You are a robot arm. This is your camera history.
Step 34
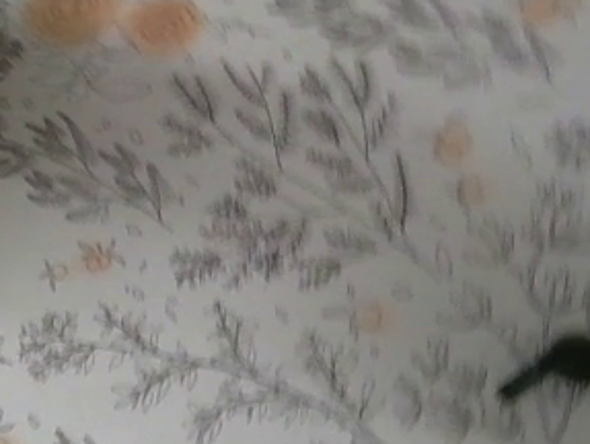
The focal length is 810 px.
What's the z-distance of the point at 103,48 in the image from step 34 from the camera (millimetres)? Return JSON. {"estimate_mm": 311}
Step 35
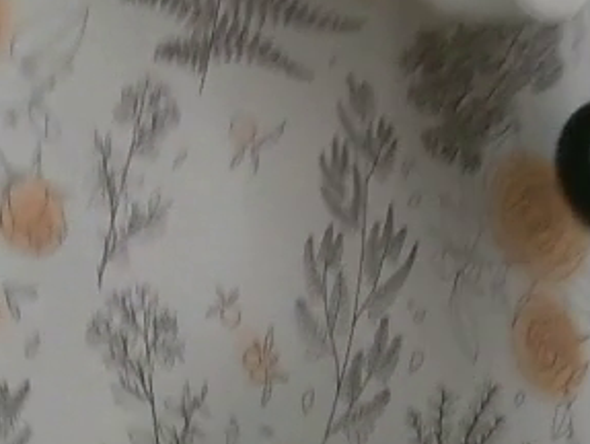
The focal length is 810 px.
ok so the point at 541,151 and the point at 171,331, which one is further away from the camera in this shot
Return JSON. {"estimate": "point at 541,151"}
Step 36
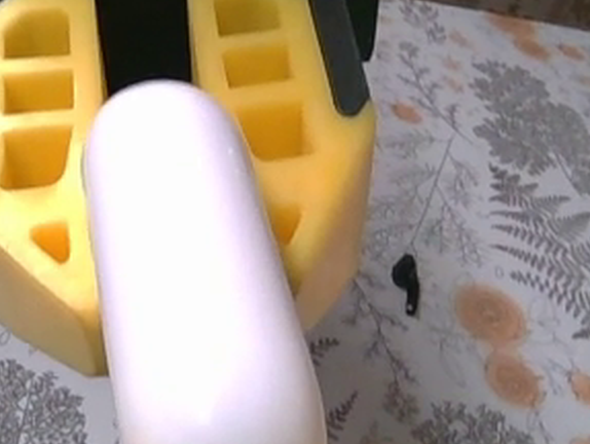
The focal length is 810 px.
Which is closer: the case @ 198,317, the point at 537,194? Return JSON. {"estimate": "case @ 198,317"}
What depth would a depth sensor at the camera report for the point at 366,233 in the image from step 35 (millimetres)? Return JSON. {"estimate_mm": 238}
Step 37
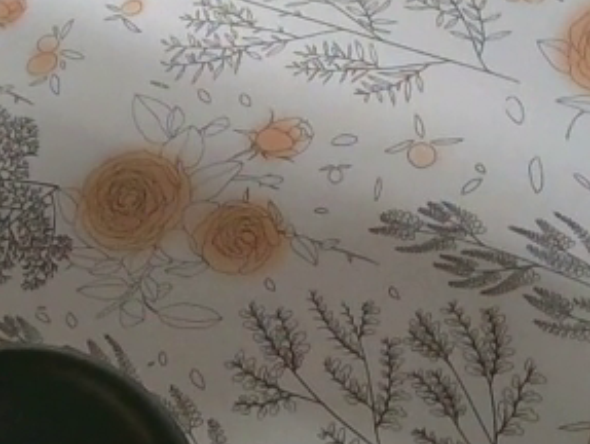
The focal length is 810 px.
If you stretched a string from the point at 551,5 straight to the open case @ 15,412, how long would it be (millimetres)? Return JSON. {"estimate_mm": 251}
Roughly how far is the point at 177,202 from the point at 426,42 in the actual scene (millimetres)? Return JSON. {"estimate_mm": 104}
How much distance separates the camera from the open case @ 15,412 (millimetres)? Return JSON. {"estimate_mm": 94}
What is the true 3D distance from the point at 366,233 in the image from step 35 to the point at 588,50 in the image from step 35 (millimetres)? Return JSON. {"estimate_mm": 125}
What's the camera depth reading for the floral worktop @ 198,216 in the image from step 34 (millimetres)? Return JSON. {"estimate_mm": 285}
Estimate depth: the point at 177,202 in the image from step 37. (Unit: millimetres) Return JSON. {"estimate_mm": 272}
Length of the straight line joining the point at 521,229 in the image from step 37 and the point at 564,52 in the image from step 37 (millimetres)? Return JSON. {"estimate_mm": 68}
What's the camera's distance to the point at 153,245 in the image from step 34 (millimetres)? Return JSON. {"estimate_mm": 282}
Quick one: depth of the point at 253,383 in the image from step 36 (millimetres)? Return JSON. {"estimate_mm": 82}
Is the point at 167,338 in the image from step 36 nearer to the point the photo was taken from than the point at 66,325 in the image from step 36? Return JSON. {"estimate": true}
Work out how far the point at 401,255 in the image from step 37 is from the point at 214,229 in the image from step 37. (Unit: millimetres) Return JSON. {"estimate_mm": 61}
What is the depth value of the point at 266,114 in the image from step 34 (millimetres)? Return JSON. {"estimate_mm": 296}
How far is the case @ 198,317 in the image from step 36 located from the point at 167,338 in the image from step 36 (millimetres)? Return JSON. {"estimate_mm": 4}
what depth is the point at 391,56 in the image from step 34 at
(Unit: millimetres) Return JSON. {"estimate_mm": 300}
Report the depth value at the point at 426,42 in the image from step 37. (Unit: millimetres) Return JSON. {"estimate_mm": 290}
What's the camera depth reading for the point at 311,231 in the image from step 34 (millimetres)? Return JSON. {"estimate_mm": 280}
